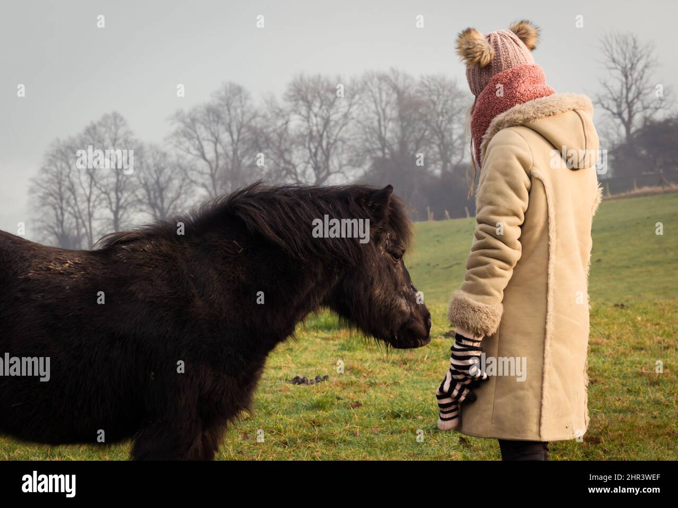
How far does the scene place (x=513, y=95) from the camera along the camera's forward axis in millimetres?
3204

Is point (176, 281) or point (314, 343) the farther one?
point (314, 343)

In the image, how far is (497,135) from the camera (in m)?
3.14

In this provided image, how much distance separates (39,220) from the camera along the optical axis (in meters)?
47.8

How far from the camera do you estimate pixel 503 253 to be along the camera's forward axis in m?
2.95

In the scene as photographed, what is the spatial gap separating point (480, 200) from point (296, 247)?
129 centimetres

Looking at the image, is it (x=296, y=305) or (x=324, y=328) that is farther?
(x=324, y=328)

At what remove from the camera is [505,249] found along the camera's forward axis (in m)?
2.95

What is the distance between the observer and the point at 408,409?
21.8 ft

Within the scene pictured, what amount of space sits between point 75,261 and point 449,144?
57077 mm

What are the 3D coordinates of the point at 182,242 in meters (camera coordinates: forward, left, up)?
(3.94, 1.05, 0.08)

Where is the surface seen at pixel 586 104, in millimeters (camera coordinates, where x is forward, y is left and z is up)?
(3205, -1353, 817)

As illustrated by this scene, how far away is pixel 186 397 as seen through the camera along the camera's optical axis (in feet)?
11.5

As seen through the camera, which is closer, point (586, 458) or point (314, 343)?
point (586, 458)

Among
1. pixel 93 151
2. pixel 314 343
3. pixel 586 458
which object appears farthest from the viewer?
pixel 314 343

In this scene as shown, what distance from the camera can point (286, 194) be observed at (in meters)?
4.06

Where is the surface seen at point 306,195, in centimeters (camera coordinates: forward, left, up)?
(406, 23, 40)

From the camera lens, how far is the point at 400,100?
6479cm

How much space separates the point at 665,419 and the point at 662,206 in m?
35.3

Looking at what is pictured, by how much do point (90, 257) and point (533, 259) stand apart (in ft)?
9.21

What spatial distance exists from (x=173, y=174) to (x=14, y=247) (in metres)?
54.9

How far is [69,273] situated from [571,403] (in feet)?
10.3

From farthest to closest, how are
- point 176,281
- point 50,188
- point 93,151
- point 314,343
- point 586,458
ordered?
point 50,188
point 314,343
point 93,151
point 586,458
point 176,281
